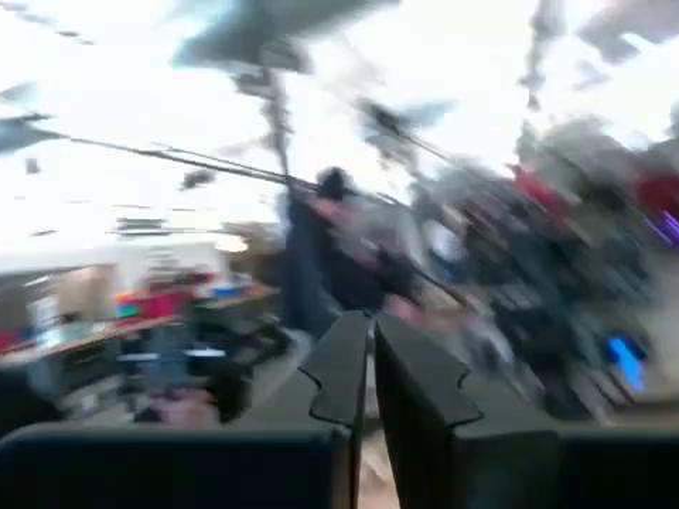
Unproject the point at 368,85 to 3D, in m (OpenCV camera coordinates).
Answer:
(0.190, -1.124, 3.052)

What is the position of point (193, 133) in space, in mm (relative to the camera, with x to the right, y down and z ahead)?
(-996, -822, 3090)

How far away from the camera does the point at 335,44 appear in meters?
2.886

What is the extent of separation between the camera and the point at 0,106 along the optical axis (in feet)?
8.924

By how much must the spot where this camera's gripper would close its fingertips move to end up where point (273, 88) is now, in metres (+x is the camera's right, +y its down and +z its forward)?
(-0.442, -1.110, 2.892)

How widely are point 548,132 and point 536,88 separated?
0.309m

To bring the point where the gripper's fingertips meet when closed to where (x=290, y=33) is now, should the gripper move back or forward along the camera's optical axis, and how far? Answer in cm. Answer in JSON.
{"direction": "forward", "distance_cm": 267.3}

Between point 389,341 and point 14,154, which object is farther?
point 14,154

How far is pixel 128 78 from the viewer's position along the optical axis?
2748 millimetres

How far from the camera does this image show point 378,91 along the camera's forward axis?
3.086 m

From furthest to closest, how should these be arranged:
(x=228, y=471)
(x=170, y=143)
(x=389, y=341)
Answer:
(x=170, y=143) → (x=389, y=341) → (x=228, y=471)

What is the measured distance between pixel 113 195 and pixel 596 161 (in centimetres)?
330.4

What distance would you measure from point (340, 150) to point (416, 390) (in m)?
3.235

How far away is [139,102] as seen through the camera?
287.5 cm

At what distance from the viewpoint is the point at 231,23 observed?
2654mm

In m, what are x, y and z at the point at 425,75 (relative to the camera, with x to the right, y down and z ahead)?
(0.568, -1.193, 3.065)

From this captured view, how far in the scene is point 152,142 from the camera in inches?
120.88

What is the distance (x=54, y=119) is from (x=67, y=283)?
1.046m

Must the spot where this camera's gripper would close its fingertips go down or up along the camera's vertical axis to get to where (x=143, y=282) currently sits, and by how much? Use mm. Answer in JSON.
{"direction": "down", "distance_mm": 164}

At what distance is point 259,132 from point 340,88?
0.627 meters

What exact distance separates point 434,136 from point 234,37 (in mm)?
1491

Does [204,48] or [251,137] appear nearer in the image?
[204,48]

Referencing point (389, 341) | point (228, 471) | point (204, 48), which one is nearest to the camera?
point (228, 471)

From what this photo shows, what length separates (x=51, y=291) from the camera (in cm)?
280.1

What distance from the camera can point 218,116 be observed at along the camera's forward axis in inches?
119.50

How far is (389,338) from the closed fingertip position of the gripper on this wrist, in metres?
0.020
